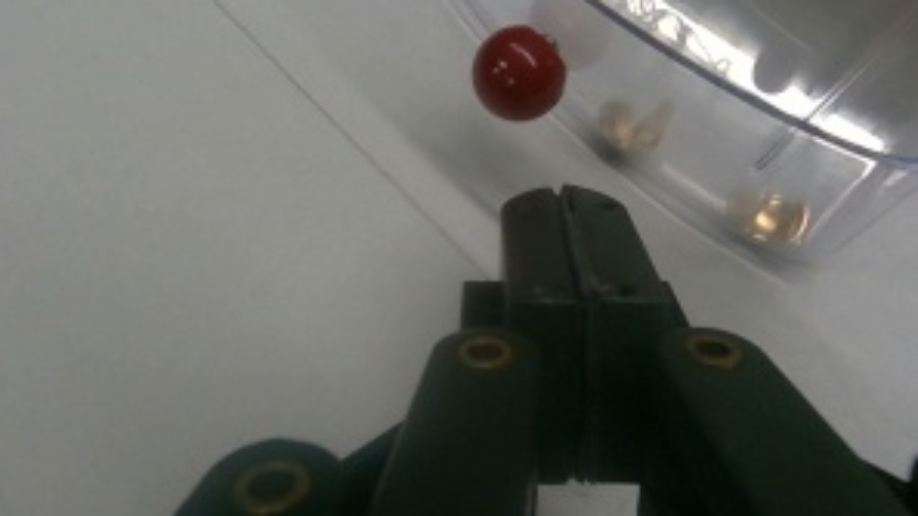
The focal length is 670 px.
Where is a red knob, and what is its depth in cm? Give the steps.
Pixel: (517, 72)
Opposite edges: (520, 26), (520, 122)
Size in pixels = 122 - 26 = 96 px
Actual size ≈ 1.7 cm
Depth = focal length * actual size / size in pixels = 670 * 1.7 / 96 = 11.9 cm
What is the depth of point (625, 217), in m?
0.100
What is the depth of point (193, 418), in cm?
12.5
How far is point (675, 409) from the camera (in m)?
0.065
